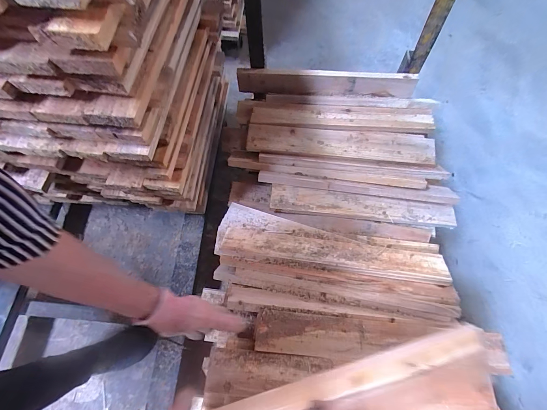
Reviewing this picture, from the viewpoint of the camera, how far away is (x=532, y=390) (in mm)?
766

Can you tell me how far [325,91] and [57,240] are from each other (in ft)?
2.366

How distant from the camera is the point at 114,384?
750 millimetres

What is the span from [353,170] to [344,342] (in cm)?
40.1

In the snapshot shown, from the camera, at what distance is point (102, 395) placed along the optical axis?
0.741 m

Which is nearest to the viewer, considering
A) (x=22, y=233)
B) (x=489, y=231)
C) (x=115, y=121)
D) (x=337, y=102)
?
(x=22, y=233)

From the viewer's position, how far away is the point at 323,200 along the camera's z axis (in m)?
0.705

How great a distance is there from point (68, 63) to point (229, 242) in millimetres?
418

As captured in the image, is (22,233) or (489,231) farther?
(489,231)

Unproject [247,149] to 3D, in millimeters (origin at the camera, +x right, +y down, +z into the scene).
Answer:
(-68, -150, 741)

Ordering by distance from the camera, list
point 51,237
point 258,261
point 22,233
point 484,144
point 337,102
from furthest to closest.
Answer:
point 484,144 > point 337,102 > point 258,261 > point 51,237 > point 22,233

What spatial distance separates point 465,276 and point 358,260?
525 mm

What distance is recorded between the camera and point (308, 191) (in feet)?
2.326

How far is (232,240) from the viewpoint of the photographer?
63.6 centimetres

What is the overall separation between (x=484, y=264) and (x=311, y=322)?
0.720m

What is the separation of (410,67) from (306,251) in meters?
0.567

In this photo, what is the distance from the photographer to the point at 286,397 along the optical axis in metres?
0.336

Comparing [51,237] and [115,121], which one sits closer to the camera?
[51,237]

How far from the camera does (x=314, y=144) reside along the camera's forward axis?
0.728 meters

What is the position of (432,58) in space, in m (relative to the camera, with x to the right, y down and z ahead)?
(0.626, -0.576, 1.087)

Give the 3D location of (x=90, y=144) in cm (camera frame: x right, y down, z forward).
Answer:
(-29.8, -9.8, 45.4)

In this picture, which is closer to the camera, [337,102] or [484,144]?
[337,102]

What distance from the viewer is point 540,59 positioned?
3.588ft
